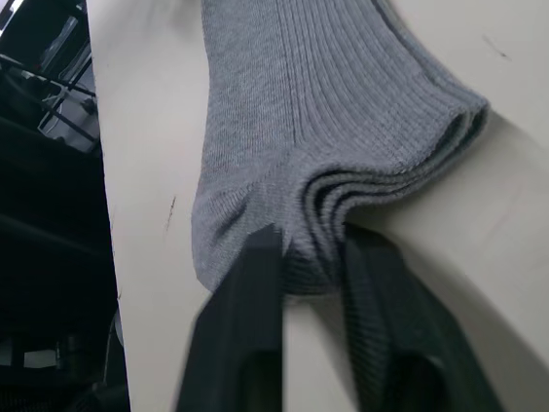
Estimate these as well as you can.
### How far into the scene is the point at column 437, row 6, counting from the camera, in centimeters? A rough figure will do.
11

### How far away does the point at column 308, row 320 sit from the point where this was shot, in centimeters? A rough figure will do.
10

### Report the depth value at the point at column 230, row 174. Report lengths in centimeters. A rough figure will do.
14

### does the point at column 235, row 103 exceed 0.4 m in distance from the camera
no

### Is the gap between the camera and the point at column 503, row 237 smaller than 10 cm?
yes

